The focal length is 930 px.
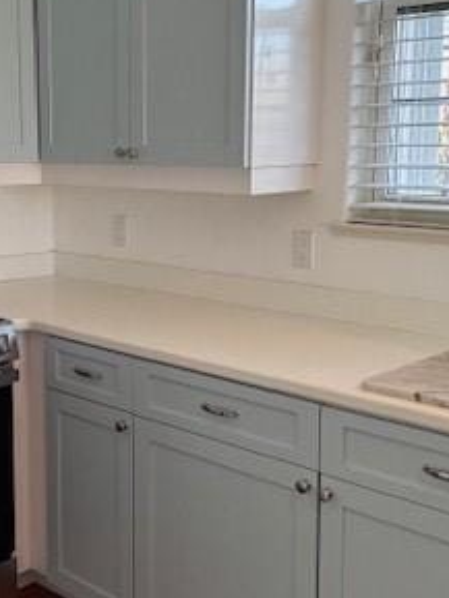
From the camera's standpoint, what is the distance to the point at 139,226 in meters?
3.19

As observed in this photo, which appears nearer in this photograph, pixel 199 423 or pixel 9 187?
pixel 199 423

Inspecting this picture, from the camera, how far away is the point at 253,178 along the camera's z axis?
251 centimetres

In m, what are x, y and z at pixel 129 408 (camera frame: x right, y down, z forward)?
(-0.26, 0.29, 2.48)

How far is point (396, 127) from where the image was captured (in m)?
2.55

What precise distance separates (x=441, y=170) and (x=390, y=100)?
0.81 feet

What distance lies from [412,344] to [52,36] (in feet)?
4.81

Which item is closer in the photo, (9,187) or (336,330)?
(336,330)

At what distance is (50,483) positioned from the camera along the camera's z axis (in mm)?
2778

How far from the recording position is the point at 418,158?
8.37ft

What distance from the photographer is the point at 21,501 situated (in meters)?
2.80

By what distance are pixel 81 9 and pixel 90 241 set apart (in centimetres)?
89

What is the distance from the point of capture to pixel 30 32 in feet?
9.59

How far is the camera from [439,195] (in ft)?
8.26

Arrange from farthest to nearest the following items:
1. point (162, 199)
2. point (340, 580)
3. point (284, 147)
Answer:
point (162, 199), point (284, 147), point (340, 580)

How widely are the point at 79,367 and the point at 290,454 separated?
74 cm

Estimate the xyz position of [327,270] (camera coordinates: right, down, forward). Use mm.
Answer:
(291, -85, 2706)

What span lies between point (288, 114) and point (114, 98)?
0.54 m

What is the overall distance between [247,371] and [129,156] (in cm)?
88

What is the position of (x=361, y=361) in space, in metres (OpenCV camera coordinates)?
(0.32, 0.14, 2.25)

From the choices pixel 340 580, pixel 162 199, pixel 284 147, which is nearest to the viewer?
pixel 340 580

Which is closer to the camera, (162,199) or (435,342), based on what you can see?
(435,342)

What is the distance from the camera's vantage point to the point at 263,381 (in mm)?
2127
